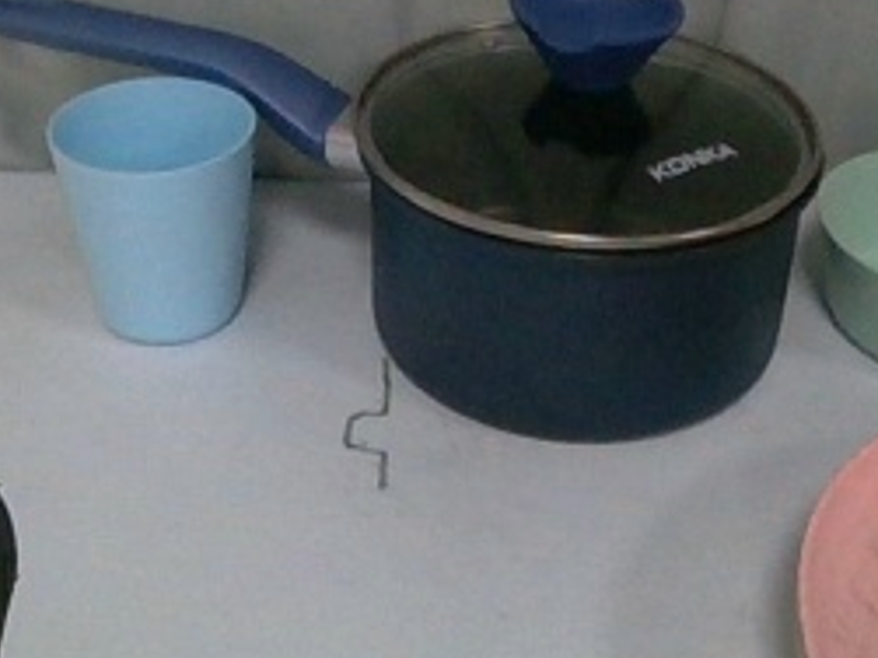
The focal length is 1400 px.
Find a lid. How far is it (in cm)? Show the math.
Pixel: (680, 159)
Opposite edges: (357, 122), (821, 160)
Size in pixels = √((821 - 357)² + (160 - 122)²) = 466 px
Actual size ≈ 16.6 cm
Depth = focal length × actual size / size in pixels = 1400 × 16.6 / 466 = 49.9 cm
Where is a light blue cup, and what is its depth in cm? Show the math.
Pixel: (159, 281)
Opposite edges: (150, 78), (150, 341)
Size in pixels = 341 - 78 = 263 px
Actual size ≈ 10.2 cm
Depth = focal length × actual size / size in pixels = 1400 × 10.2 / 263 = 54.3 cm
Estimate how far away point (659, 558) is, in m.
0.451
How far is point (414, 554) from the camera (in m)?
0.451
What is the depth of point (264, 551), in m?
0.450
